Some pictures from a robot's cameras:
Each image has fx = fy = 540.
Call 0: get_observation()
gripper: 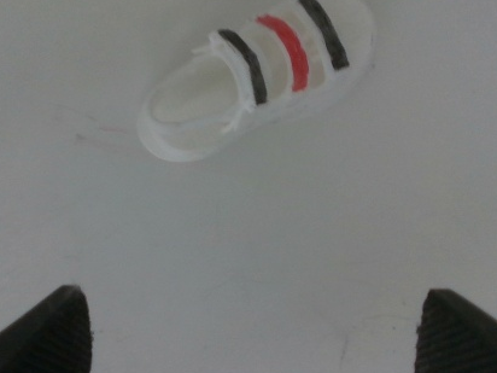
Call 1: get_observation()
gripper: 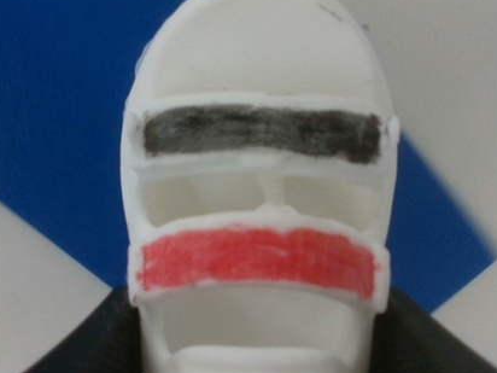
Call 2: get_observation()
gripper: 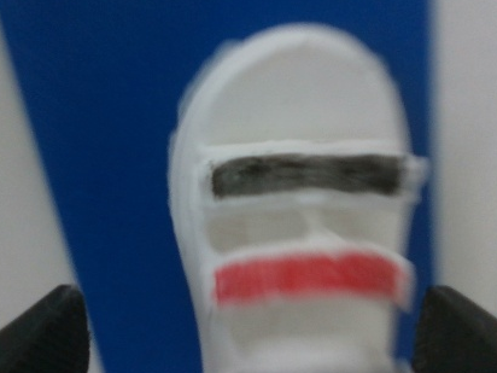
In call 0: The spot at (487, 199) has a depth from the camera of 11 inches.
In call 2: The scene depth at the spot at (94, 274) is 7 inches.
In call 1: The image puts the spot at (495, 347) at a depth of 9 inches.
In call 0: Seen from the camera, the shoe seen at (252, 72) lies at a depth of 10 inches.
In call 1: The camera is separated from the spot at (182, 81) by 4 inches.
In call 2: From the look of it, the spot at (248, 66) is 6 inches from the camera.
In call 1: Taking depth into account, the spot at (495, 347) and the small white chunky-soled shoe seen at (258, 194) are 7 inches apart.
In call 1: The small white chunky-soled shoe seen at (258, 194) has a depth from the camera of 4 inches.
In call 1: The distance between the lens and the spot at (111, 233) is 7 inches.
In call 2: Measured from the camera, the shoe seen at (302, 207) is 6 inches away.
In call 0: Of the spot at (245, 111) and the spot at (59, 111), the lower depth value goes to the spot at (245, 111).
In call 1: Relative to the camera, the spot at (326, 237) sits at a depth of 4 inches.
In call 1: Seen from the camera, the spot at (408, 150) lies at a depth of 7 inches.
